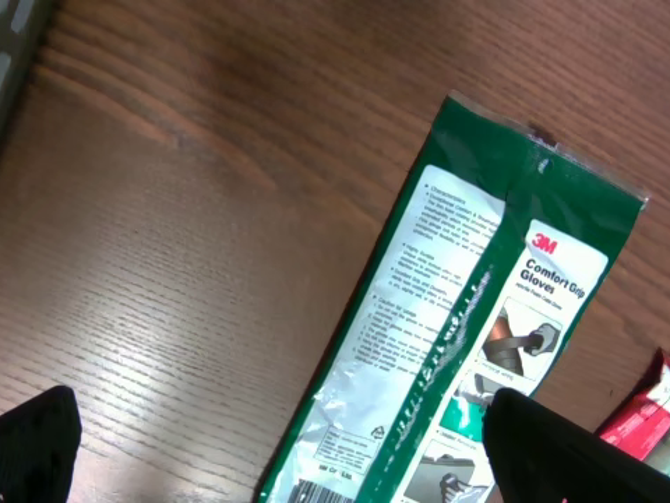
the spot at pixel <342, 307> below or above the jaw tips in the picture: above
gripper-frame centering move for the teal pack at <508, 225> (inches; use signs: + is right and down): (+5.1, +1.0)
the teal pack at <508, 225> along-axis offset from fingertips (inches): 6.5
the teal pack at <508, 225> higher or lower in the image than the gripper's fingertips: higher
